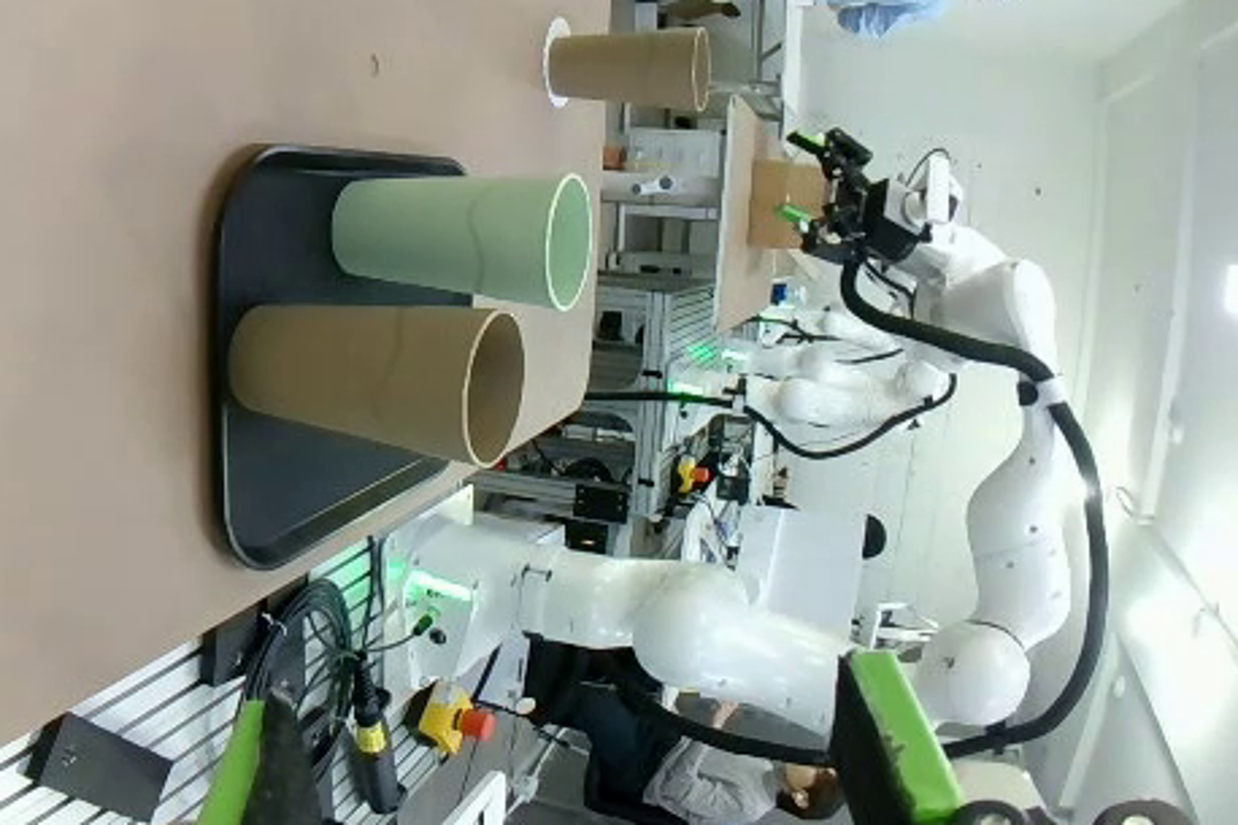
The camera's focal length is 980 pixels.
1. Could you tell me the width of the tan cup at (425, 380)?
That'd be about 2.8 inches.
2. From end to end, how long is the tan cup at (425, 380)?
About 6.8 inches.
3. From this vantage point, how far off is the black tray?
The black tray sits about 25.2 inches away.
